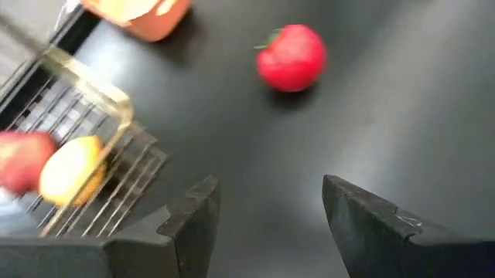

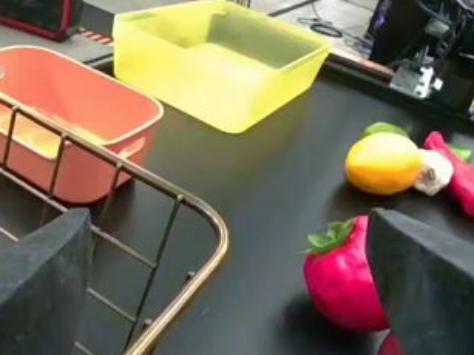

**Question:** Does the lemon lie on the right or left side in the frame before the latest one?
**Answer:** left

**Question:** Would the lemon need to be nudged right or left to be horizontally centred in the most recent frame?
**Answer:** left

